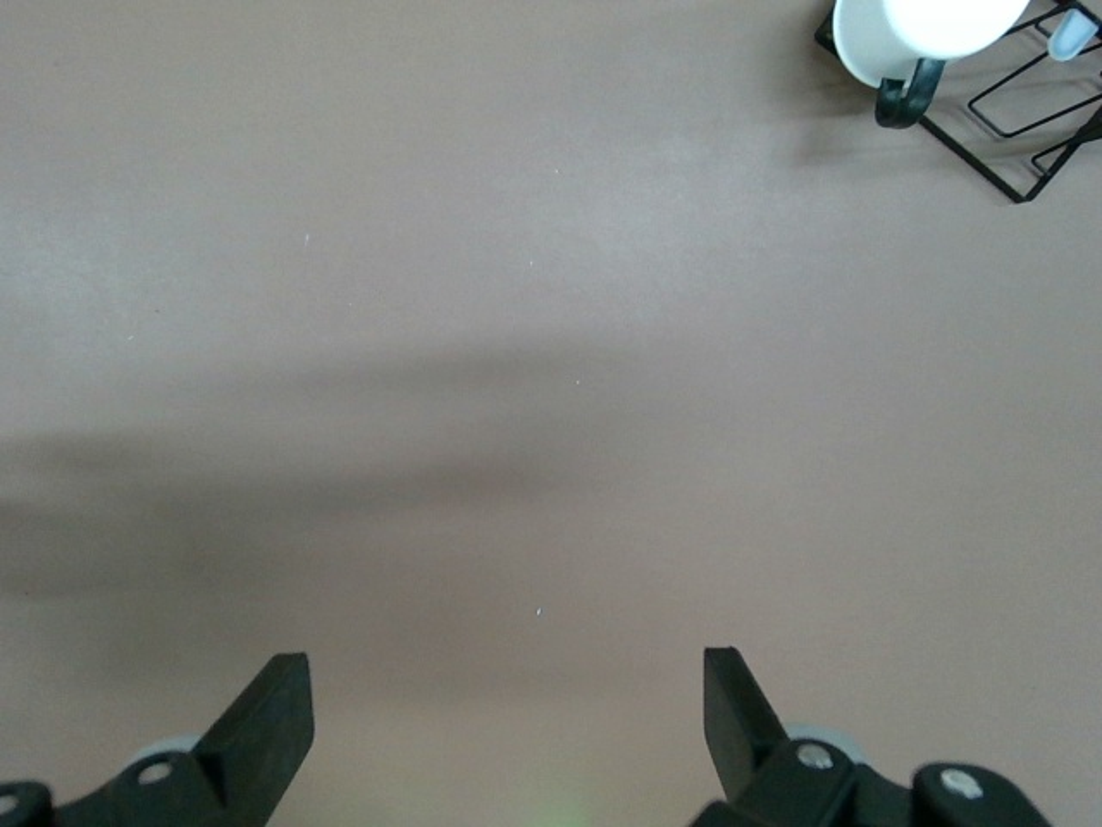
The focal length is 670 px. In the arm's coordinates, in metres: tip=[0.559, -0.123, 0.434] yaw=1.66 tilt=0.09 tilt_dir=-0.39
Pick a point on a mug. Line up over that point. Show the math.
Mug: pixel (892, 43)
Spot straight below the gripper: (558, 388)
Error right in the image ≈ 0.213 m
Error up in the image ≈ 0.235 m
Image right, in the arm's axes = (cos(yaw), sin(yaw)) = (cos(1.66), sin(1.66)) = (-0.089, 0.996)
Image up, in the arm's axes = (-sin(yaw), cos(yaw)) = (-0.996, -0.089)
Move = error right · image right + error up · image up = 0.213 · (-0.089, 0.996) + 0.235 · (-0.996, -0.089) = (-0.253, 0.191) m
Goal = tip + move = (0.559, -0.123) + (-0.253, 0.191) = (0.306, 0.068) m
Distance to move = √((-0.253)² + 0.191²) = 0.317 m
Lined up before the move (within 0.02 m)? 0.317 ≥ 0.02, so no
